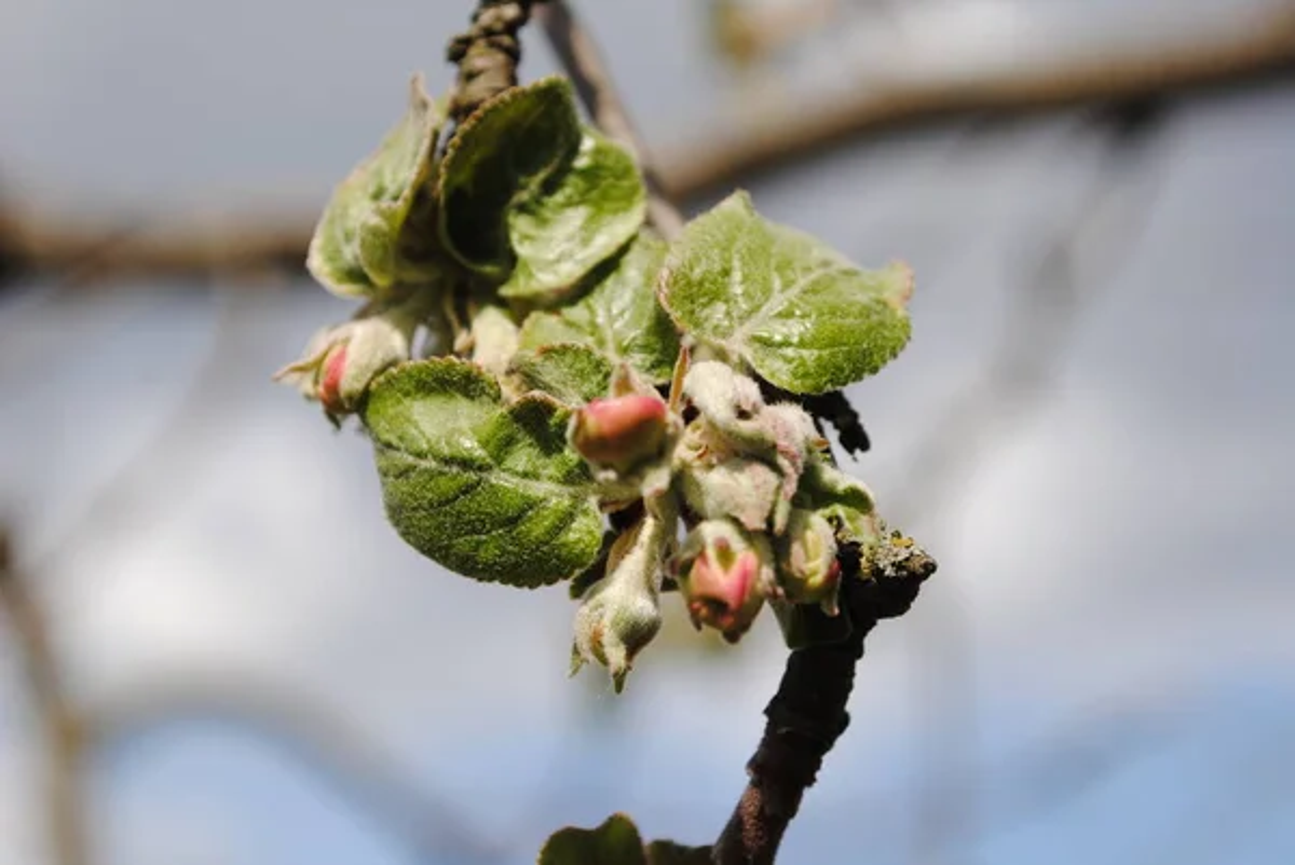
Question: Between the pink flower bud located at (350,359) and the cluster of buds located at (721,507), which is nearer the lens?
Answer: cluster of buds

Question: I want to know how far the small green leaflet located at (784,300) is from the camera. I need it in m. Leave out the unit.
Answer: 0.273

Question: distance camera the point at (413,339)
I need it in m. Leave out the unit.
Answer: 0.293

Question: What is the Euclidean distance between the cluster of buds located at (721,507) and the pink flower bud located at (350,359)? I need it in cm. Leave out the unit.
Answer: 5.8

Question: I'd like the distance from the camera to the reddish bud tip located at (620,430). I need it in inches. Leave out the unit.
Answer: 9.5

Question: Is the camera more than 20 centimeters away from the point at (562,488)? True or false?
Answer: True.

